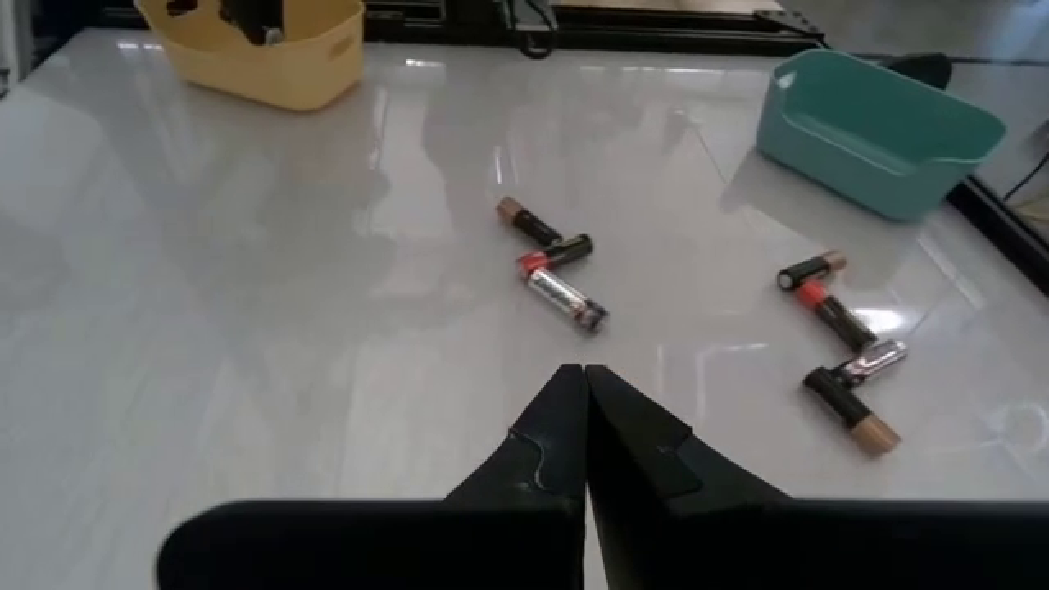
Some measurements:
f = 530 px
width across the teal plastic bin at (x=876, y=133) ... 14.2cm.
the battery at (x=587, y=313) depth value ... 29.0cm.
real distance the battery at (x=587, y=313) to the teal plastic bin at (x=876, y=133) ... 33.2cm.
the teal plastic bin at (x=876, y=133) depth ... 44.0cm.
